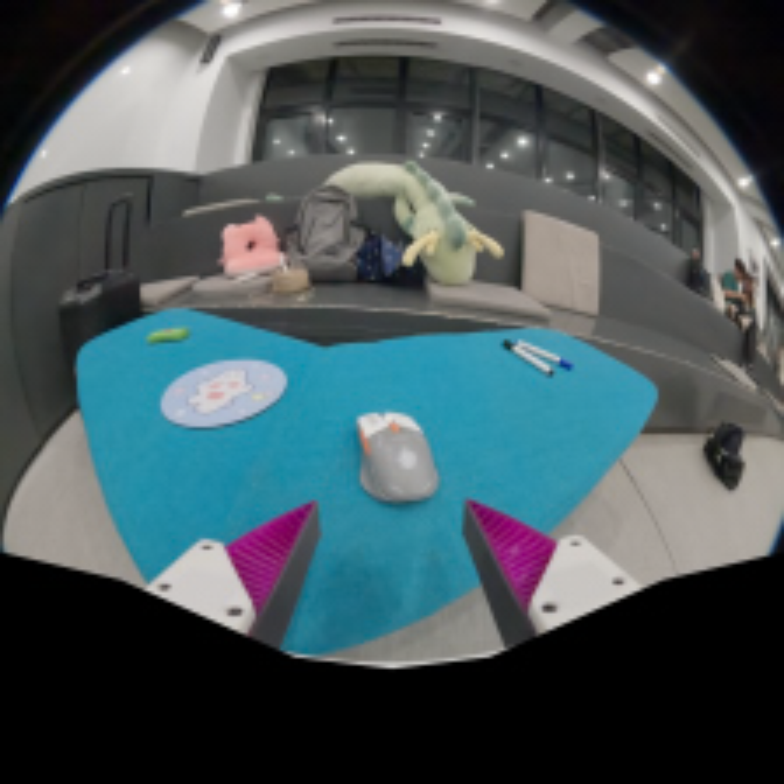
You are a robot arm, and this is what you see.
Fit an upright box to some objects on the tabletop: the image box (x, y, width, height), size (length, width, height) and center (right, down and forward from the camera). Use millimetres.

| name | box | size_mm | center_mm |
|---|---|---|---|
| gray computer mouse | [357, 413, 81, 91] | [92, 66, 38] | [4, 63, 285] |

